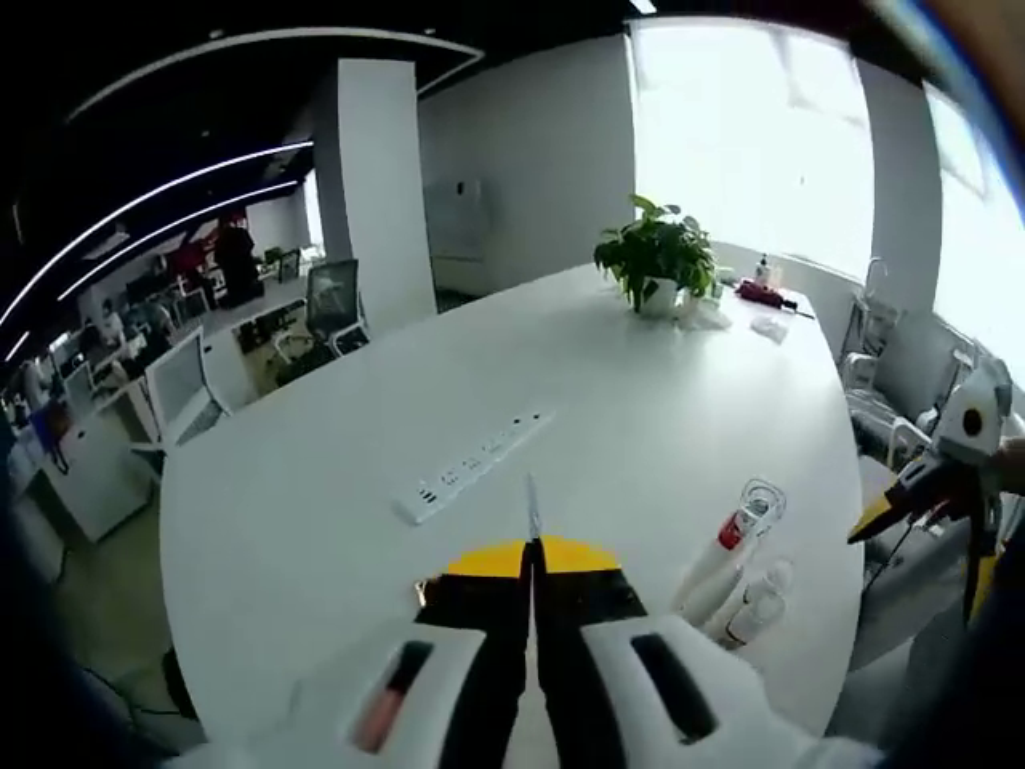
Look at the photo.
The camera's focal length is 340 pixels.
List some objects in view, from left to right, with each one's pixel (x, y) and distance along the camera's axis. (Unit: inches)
black mesh office chair: [289, 263], 109.3 in
black mesh office chair: [335, 326], 69.7 in
white power strip: [431, 495], 17.0 in
green potted plant: [654, 257], 33.0 in
clear plastic bag: [703, 313], 35.5 in
dark red object: [748, 290], 44.2 in
clear plastic bottle: [750, 620], 6.1 in
clear plastic bag: [775, 329], 33.4 in

